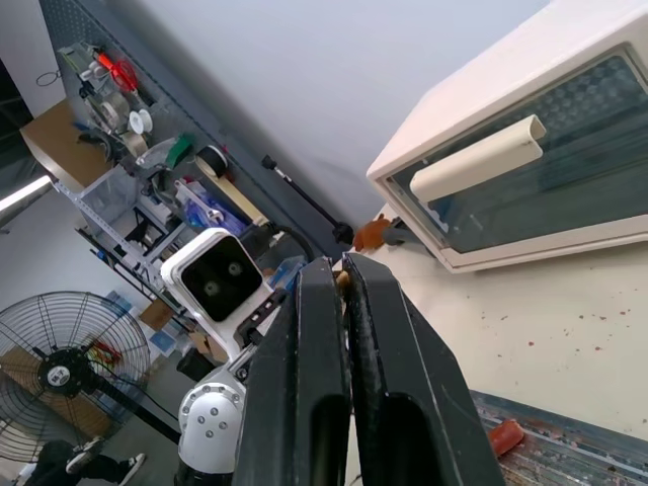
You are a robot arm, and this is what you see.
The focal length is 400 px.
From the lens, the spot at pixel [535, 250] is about 39.9 cm away.
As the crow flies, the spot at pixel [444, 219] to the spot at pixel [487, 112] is 15.0 cm.
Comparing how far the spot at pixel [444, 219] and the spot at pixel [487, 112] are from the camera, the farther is the spot at pixel [444, 219].
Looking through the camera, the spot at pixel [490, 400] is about 33.6 cm away.
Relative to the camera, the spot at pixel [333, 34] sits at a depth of 89.6 cm.
